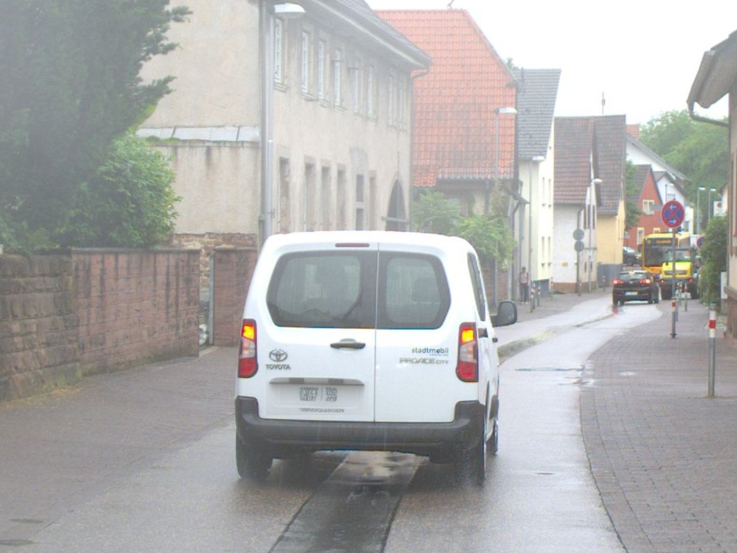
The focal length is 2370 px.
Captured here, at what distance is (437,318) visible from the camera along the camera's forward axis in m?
16.1

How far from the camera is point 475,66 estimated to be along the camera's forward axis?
79.2 metres

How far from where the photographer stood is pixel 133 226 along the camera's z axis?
3067 cm

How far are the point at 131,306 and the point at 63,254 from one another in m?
2.79

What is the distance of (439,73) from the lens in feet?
217

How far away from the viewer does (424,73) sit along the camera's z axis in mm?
64990

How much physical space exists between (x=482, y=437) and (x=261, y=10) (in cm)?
3045

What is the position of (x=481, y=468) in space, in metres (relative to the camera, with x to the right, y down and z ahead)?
(0.77, 1.30, 16.11)

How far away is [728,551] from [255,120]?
1306 inches

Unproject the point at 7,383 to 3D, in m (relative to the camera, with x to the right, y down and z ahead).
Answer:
(-3.48, 1.02, 22.73)

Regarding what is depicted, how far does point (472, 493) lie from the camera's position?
53.5 feet

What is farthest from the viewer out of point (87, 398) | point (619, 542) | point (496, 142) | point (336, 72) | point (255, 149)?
point (496, 142)

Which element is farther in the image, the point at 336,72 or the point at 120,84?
the point at 336,72

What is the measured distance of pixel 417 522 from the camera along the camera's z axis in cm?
1603

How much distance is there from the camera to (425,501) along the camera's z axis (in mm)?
15982

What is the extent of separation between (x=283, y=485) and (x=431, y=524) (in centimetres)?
236

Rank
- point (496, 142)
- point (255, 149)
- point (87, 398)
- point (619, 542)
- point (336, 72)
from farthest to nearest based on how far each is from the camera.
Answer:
point (496, 142), point (336, 72), point (255, 149), point (87, 398), point (619, 542)

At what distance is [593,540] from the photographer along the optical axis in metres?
13.7

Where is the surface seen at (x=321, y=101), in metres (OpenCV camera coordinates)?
(-0.99, -3.65, 49.86)

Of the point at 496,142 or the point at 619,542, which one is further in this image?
the point at 496,142

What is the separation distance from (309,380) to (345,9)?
116 ft

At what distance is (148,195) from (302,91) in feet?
57.8

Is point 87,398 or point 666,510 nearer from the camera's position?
point 666,510
